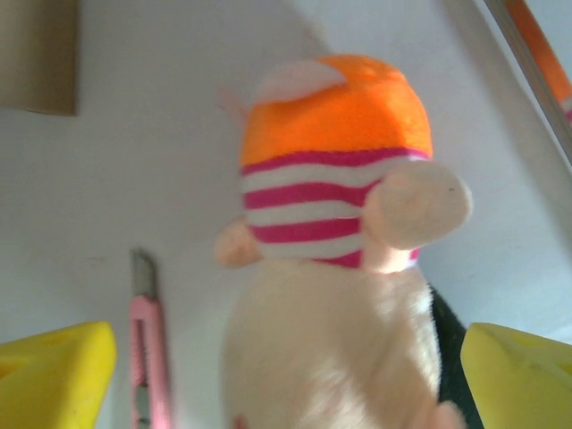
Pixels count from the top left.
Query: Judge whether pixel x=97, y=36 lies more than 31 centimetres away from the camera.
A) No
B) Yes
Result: A)
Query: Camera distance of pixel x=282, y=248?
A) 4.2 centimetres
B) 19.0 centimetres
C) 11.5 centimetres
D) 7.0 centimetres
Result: C)
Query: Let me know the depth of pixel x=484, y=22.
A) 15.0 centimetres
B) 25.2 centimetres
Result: A)
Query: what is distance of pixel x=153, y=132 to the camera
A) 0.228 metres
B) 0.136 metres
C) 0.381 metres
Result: A)
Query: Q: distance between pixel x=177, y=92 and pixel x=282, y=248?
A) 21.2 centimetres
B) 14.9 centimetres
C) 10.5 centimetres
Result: B)
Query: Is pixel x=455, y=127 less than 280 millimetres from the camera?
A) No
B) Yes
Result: B)
